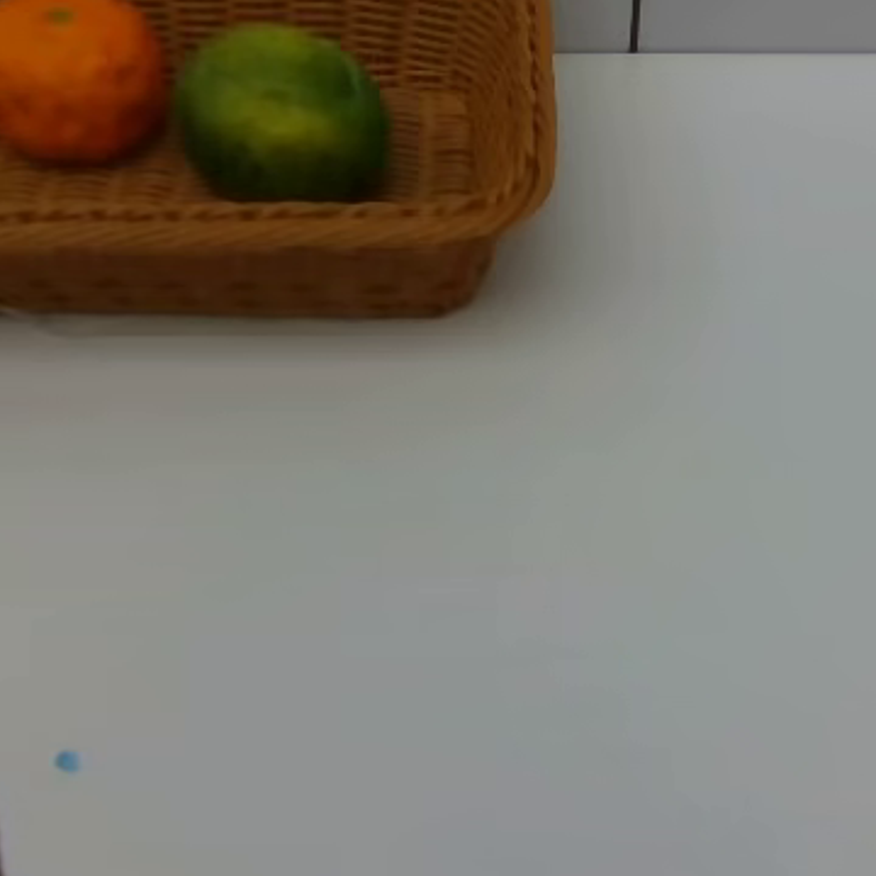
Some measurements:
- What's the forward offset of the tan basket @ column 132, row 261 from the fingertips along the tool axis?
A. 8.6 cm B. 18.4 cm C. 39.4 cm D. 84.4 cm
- C
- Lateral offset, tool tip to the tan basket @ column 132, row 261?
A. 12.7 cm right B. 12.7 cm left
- B
